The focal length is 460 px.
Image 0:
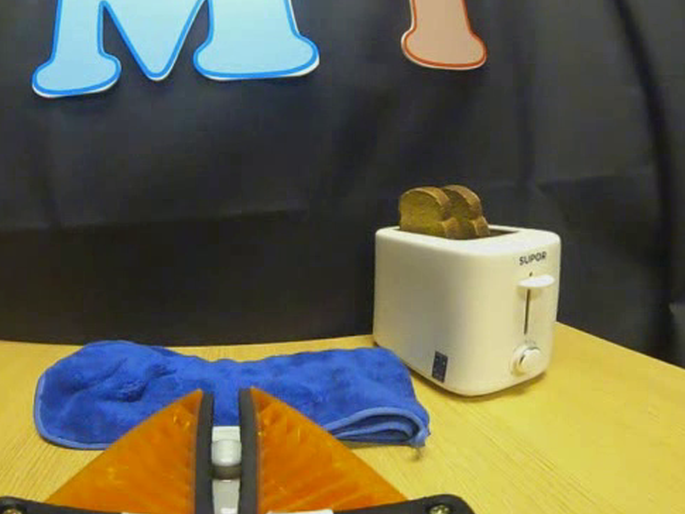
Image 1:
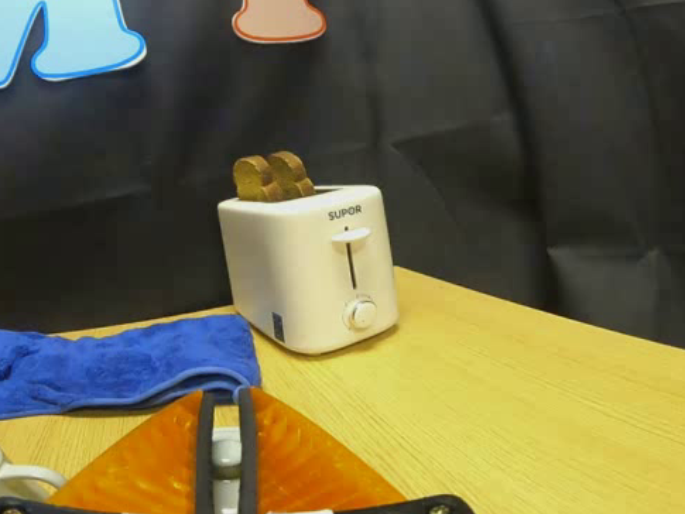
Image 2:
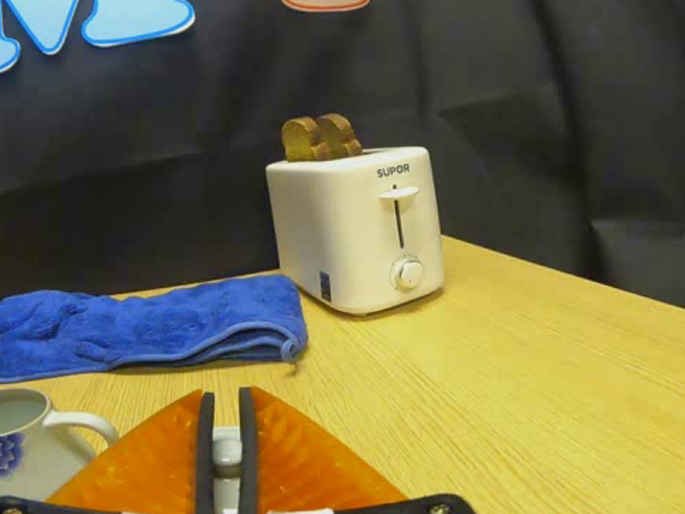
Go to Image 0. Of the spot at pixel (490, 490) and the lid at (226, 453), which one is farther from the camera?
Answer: the spot at pixel (490, 490)
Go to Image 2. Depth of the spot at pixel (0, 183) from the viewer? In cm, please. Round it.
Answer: 46 cm
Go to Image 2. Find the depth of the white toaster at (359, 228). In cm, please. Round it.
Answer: 40 cm
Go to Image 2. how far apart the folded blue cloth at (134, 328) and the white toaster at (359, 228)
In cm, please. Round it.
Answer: 23 cm
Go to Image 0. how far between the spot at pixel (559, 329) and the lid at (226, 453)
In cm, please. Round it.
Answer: 57 cm
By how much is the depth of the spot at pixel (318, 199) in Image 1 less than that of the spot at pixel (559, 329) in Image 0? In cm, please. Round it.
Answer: 17 cm
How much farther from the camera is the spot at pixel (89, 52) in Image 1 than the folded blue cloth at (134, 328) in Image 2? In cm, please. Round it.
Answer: 8 cm
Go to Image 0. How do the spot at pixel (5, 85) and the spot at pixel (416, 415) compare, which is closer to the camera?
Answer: the spot at pixel (416, 415)
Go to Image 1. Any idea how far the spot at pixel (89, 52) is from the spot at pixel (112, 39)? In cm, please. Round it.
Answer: 4 cm
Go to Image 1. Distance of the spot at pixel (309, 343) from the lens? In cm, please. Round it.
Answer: 42 cm
